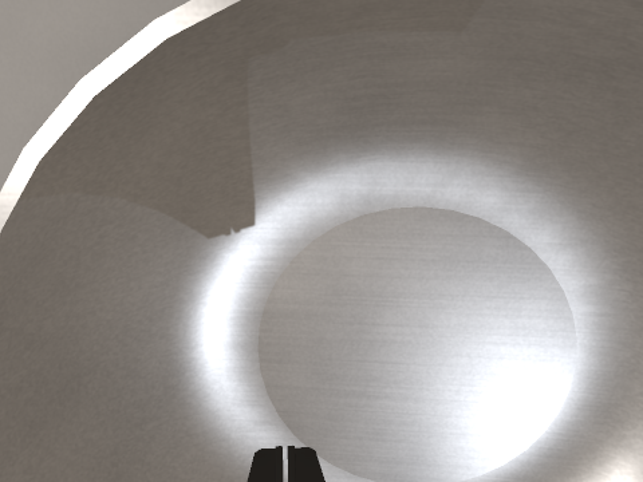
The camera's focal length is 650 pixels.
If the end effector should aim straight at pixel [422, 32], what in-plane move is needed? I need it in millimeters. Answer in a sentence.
Move 23 mm right and 64 mm up.
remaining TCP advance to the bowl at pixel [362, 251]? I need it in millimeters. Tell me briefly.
Looks like 44 mm.
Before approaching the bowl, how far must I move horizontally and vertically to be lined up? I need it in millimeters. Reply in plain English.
18 mm right and 16 mm up in the end effector's frame.
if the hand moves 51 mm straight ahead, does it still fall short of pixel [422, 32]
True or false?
false
